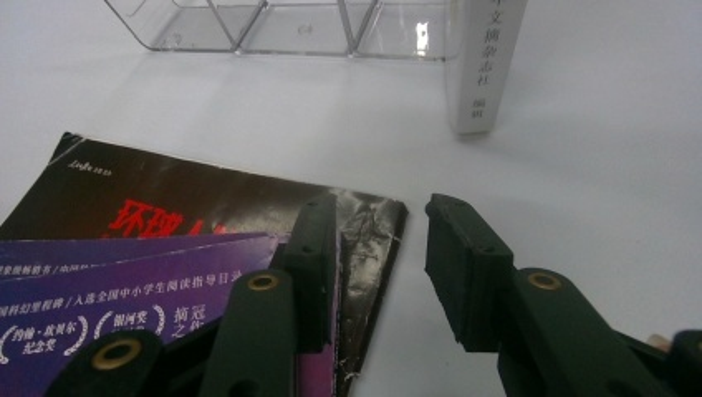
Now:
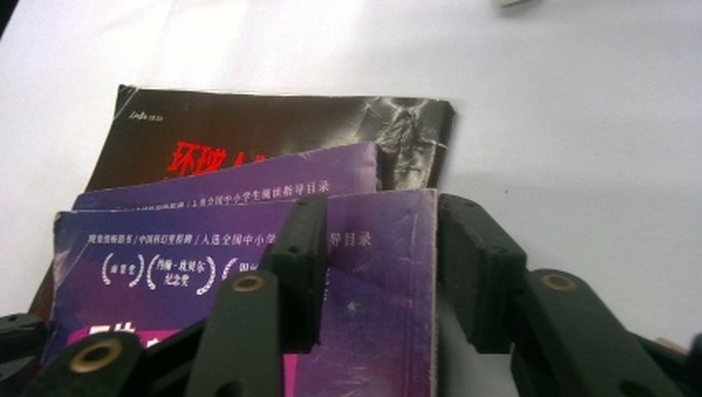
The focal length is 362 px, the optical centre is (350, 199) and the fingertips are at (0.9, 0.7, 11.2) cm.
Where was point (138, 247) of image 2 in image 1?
[62, 311]
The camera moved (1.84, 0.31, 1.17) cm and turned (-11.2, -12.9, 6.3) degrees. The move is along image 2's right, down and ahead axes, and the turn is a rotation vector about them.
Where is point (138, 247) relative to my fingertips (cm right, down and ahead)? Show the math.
In image 1: (62, 311)
Lens distortion: small
Corrected for the turn = (62, 311) rotated by (11.2, 12.9, -6.3) degrees = (193, 249)
Parallax in x = 193 − 138 = 55 px
Pixels from centre = 193 − 350 = -157 px
Depth = (focal length × move right − pixels from centre × move ahead) / parallax = (362 × 1.84 − (-157) × 1.17) / 55 = (666.08 − (-183.69)) / 55 = 849.77 / 55 = 15.5 cm
Right of the camera = (x − centre x) × depth / focal length = (138 − 350) × 15.5 / 362 = -9.1 cm
Down from the camera = (y − centre y) × depth / focal length = (247 − 199) × 15.5 / 362 = 2.1 cm
From the fingertips = (right, down, depth) − fingertips = (-9.1, 2.1, 15.5) − (0.9, 0.7, 11.2) = (-10.0, 1.4, 4.3) cm
Would the fingertips close on that exact spot? no
